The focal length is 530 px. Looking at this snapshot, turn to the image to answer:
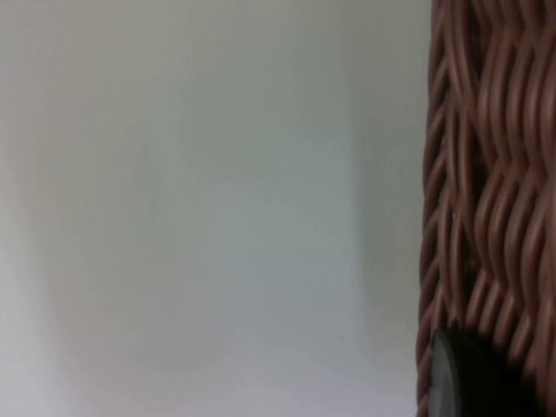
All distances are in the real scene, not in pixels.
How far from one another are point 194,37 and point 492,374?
0.19 m

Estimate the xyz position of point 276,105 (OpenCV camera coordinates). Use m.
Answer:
(-0.002, -0.053, 0.253)

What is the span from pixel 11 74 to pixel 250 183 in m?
0.11

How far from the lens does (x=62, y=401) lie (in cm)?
24.0

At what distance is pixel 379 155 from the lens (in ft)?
0.91

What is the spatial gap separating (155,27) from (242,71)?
0.04 meters

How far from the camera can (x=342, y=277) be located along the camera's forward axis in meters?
0.28

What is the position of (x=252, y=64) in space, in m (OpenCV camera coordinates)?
(-0.014, -0.071, 0.246)

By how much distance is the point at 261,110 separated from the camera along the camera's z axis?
0.25 metres

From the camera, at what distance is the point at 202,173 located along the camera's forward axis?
24.7 centimetres

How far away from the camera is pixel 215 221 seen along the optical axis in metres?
0.25

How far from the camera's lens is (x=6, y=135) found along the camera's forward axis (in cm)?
21.6

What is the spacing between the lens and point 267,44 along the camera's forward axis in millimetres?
246

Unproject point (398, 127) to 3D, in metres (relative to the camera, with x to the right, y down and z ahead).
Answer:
(0.061, -0.047, 0.278)

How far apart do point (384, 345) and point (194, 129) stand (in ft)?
0.53

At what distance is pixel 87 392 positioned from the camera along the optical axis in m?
0.24

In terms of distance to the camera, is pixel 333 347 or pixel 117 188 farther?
pixel 333 347

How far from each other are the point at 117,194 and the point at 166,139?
32 mm

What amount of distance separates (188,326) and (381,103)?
5.78 inches

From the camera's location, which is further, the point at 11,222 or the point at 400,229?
the point at 400,229
